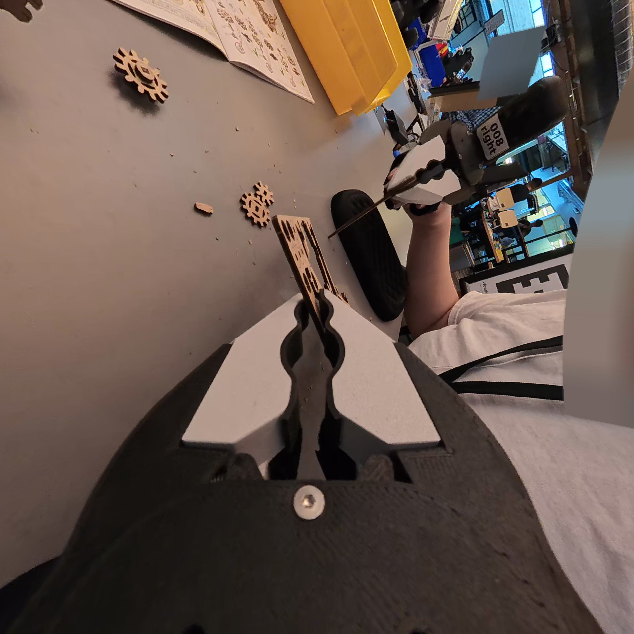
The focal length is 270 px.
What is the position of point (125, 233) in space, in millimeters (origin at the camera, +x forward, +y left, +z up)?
(142, 102, 45)

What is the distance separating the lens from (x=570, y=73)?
163.83 inches

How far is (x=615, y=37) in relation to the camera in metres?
3.65

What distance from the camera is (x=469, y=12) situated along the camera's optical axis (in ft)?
14.52

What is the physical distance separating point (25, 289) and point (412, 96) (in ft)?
5.62

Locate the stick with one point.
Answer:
(360, 216)

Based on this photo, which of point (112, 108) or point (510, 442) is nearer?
point (112, 108)

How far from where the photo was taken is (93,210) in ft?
0.44

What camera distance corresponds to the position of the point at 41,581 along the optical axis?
0.295 ft

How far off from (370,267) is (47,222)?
284 mm

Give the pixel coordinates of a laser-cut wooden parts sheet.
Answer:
(301, 254)

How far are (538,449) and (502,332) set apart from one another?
0.15 metres

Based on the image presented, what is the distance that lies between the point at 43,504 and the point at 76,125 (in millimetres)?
173

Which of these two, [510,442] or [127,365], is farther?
[510,442]

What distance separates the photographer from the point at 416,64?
165.5 centimetres

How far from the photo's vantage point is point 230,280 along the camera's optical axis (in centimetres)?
18.7

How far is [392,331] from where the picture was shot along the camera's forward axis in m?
0.38

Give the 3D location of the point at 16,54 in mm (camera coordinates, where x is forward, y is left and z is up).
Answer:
(125, 141, 123)

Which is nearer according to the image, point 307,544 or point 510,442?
point 307,544
